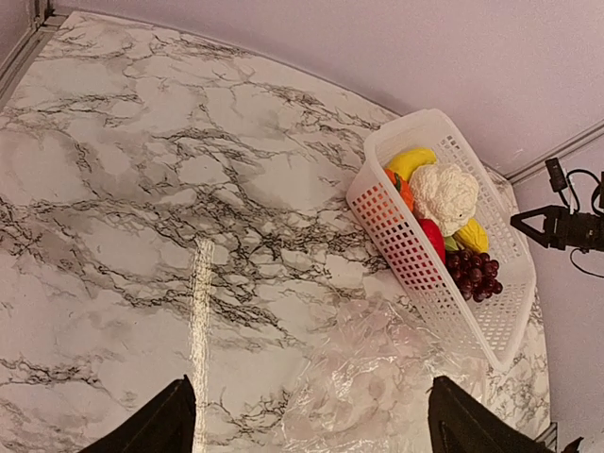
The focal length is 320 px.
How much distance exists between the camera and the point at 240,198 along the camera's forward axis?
35.2 centimetres

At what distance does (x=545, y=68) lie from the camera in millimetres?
465

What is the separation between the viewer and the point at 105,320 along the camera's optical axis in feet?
0.781

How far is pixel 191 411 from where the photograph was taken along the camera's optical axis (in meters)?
0.092

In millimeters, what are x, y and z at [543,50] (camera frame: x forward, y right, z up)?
(428, 453, 351)

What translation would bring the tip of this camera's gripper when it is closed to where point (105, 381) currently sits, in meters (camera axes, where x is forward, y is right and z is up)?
(0.125, -0.178, -0.077)

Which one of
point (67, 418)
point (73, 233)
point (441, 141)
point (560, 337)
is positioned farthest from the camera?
point (560, 337)

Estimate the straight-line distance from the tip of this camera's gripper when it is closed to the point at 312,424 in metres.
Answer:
0.253

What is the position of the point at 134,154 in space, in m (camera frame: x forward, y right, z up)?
(0.304, -0.188, 0.085)

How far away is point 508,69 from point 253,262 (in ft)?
1.955

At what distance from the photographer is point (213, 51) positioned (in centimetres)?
41.4

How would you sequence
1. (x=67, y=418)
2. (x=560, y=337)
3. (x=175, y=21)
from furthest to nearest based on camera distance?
(x=560, y=337) > (x=175, y=21) > (x=67, y=418)

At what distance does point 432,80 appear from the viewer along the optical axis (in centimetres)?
53.8

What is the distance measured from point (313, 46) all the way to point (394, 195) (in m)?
0.325

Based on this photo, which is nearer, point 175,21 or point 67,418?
point 67,418

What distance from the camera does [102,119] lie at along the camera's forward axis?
295mm

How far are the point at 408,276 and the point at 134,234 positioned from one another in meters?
0.324

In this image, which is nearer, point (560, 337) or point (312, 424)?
point (312, 424)

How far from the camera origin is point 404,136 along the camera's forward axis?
1.359 ft

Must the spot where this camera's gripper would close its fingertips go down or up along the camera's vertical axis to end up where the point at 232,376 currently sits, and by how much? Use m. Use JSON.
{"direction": "down", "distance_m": 0.084}

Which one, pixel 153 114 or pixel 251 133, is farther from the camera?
pixel 251 133

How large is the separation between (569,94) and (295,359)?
0.787m

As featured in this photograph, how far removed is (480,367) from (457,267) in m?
0.197

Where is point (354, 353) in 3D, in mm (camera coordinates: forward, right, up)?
(354, 54, -142)

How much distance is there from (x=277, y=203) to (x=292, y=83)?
0.734 feet

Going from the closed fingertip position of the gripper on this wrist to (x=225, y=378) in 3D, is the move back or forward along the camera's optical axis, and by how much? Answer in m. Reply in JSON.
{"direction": "forward", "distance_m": 0.181}

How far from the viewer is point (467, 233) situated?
0.476 metres
